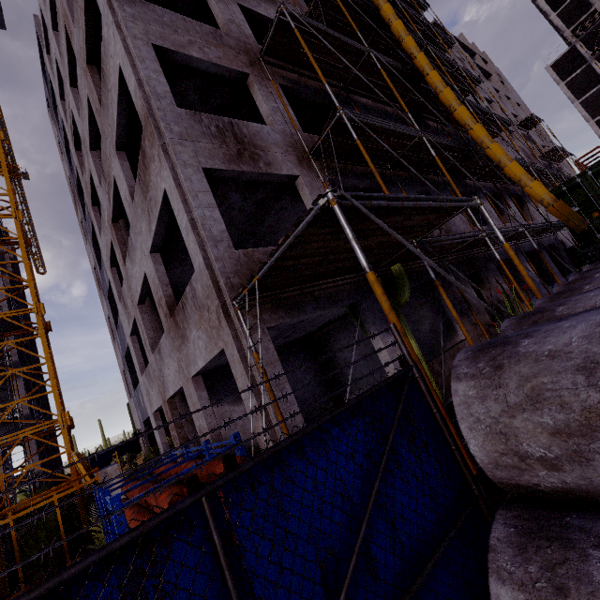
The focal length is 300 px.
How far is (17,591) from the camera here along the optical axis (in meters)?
9.35

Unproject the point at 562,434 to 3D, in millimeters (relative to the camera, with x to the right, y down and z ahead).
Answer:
(1615, 826, 1843)

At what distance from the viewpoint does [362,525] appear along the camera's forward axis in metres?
1.86

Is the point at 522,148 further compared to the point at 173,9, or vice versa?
the point at 522,148

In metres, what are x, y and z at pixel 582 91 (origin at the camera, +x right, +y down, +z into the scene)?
(50.20, -37.05, 53.28)

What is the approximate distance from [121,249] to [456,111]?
14.5 meters

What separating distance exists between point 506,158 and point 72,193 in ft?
94.6

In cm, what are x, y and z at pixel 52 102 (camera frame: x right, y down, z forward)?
(-1865, -1484, 2256)

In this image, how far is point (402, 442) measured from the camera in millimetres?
2352

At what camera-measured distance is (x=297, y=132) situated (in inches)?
357

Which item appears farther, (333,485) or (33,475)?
(33,475)

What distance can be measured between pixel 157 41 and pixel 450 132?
16.9m

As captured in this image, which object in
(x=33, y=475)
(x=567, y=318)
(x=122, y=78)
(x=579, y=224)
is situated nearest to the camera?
(x=567, y=318)

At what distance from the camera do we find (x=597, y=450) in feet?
5.67

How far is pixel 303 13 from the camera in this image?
45.8 ft

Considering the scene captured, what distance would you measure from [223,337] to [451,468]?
14.8 ft

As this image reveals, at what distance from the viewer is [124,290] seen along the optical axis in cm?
1384

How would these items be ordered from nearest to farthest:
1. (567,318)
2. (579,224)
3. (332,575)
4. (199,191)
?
(332,575)
(567,318)
(199,191)
(579,224)

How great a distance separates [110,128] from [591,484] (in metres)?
13.3

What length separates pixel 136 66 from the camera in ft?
24.0

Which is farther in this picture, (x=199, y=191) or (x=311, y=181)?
(x=311, y=181)

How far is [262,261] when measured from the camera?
6609 millimetres

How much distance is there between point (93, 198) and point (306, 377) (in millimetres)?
15143
